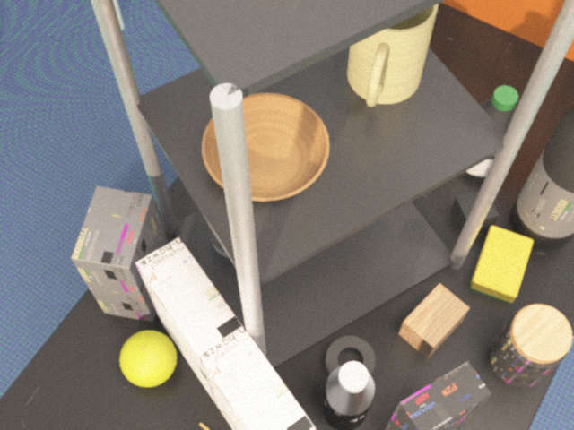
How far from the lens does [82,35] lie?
207.9 cm

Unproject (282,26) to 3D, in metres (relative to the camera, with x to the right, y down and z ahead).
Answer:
(-0.003, -0.114, 0.462)

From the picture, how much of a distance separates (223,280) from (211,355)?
0.792 ft

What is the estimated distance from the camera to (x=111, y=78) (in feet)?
6.599

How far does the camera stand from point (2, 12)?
2.118 meters

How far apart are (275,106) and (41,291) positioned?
1149 millimetres

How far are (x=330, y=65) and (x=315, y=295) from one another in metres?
0.323

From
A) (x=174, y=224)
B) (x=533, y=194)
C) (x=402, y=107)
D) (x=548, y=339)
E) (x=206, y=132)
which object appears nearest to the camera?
(x=206, y=132)

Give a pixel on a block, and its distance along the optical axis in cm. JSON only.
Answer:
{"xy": [433, 321], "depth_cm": 94.2}

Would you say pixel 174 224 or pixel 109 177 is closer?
pixel 174 224

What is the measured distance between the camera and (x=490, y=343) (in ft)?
3.207

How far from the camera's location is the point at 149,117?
2.560 ft

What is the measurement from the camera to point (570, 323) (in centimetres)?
98.9

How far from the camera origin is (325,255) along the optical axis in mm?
1025

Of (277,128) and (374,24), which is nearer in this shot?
(374,24)

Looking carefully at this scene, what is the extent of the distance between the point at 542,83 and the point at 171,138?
1.163ft

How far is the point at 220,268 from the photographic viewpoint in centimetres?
101.7

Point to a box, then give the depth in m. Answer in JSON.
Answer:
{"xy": [118, 249], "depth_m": 0.848}

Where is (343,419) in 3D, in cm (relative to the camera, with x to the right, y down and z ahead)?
(6.4, 23.1, 86.3)
